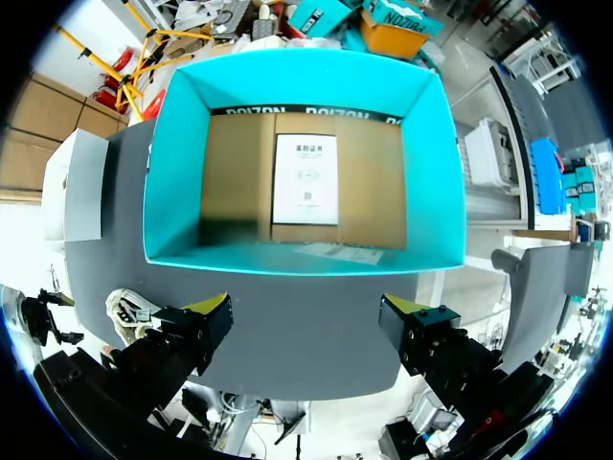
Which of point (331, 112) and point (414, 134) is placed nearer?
point (414, 134)

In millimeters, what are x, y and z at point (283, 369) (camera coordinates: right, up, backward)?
(-51, -301, -352)

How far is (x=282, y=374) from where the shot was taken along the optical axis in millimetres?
352

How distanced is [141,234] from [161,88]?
0.45 metres

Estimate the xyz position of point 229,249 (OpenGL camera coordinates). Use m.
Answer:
(-0.119, -0.033, -0.288)

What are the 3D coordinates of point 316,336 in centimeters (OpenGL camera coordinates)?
(1.6, -21.2, -35.2)

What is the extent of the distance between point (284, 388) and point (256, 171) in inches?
18.51

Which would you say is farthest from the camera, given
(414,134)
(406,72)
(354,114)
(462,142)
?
(462,142)

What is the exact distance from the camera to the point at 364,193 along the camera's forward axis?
346 millimetres

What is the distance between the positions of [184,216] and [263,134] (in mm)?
203

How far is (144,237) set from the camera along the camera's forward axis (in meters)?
0.19

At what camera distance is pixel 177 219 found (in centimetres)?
26.6

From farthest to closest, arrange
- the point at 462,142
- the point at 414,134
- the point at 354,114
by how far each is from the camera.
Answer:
the point at 462,142
the point at 354,114
the point at 414,134

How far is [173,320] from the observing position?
6.4 centimetres

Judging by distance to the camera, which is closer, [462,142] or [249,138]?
[249,138]

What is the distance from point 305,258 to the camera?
0.783 feet

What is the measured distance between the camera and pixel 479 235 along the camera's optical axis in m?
0.46

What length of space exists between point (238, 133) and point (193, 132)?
0.09 meters

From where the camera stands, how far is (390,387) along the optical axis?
359 millimetres

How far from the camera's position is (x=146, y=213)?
0.19 meters

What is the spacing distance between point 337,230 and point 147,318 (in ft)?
1.46

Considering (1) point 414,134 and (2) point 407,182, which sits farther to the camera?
(2) point 407,182

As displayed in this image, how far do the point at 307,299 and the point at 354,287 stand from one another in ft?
0.29
